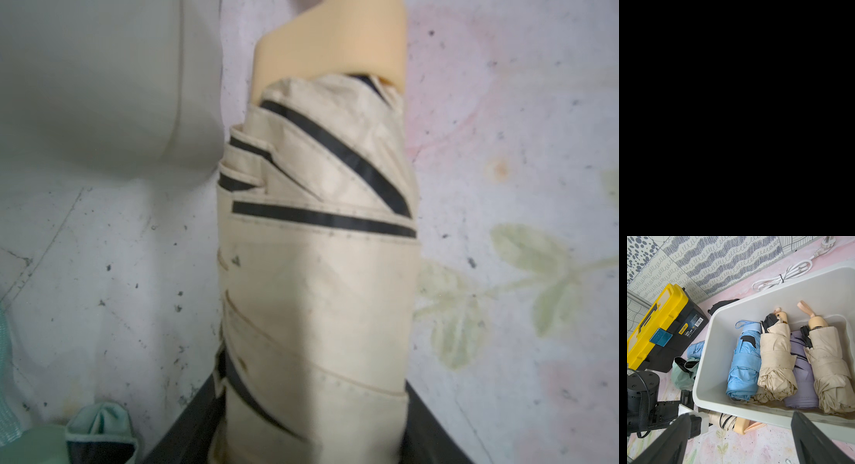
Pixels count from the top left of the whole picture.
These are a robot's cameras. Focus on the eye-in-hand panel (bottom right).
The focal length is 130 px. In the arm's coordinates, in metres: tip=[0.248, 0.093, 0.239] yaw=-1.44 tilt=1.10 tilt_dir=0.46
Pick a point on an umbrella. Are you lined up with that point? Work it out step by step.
Umbrella: pixel (726, 421)
Where the gripper would land if lowered vertically: (776, 423)
Error right in the image ≈ -0.159 m
Error up in the image ≈ 0.009 m
Image right, in the arm's axes = (cos(yaw), sin(yaw)) = (cos(-1.44), sin(-1.44)) = (0.130, -0.991)
Image up, in the arm's axes = (-sin(yaw), cos(yaw)) = (0.991, 0.130)
Move = error right × image right + error up × image up = -0.159 × (0.130, -0.991) + 0.009 × (0.991, 0.130) = (-0.012, 0.159) m
Goal = tip + move = (0.248, 0.093) + (-0.012, 0.159) = (0.236, 0.252) m
Length of the move = √((-0.012)² + 0.159²) = 0.159 m
Lined up (within 0.02 m)? 0.159 ≥ 0.02, so no
